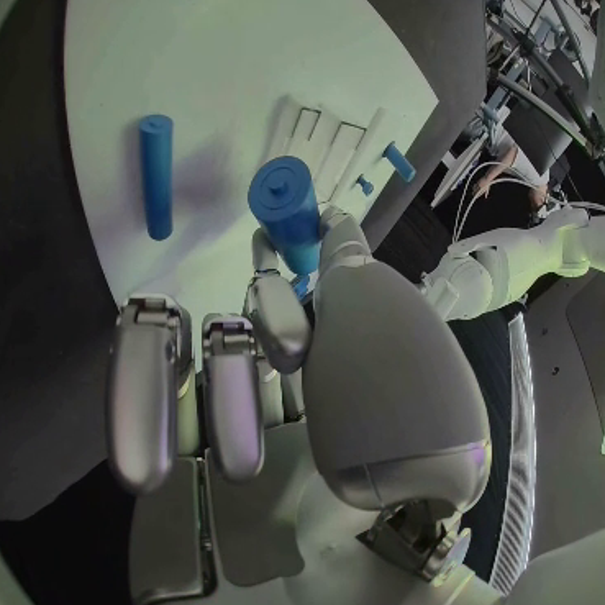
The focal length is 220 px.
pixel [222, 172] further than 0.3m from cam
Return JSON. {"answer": false}
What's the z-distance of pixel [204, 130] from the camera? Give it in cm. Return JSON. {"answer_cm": 9.2}
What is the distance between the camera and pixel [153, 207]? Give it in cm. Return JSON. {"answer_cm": 8.7}
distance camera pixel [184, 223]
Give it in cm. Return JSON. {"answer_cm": 12.5}
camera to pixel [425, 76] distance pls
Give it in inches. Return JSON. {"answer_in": 6.8}
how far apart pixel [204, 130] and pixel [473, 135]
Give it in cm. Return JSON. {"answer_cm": 176.8}
